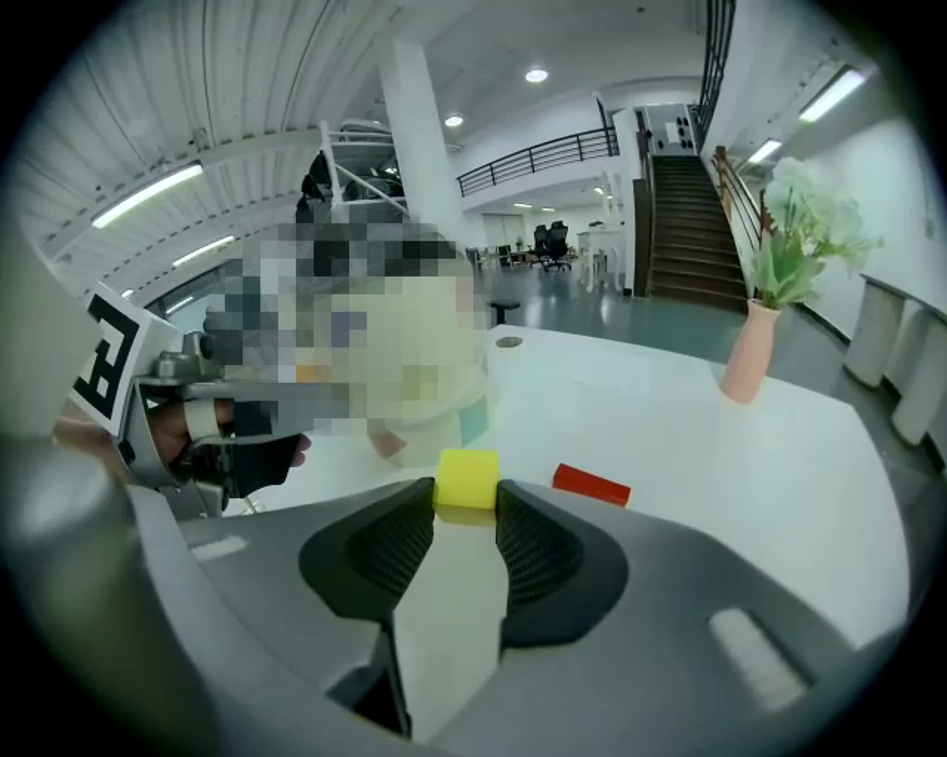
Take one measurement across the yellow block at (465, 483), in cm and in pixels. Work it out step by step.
Actual span ≈ 3.4 cm
Opposite edges: (463, 522), (468, 449)
Apparent span = √((468 - 463)² + (522 - 449)²) = 73 px
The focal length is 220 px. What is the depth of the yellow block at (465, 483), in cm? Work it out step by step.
Depth = focal length · actual span / apparent span = 220 · 3.4 / 73 = 10.2 cm
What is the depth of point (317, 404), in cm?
12.0
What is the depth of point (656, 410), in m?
0.225
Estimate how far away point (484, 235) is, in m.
5.338
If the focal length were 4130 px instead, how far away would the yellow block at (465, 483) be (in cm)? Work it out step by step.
Depth = focal length · actual span / apparent span = 4130 · 3.4 / 73 = 192.4 cm
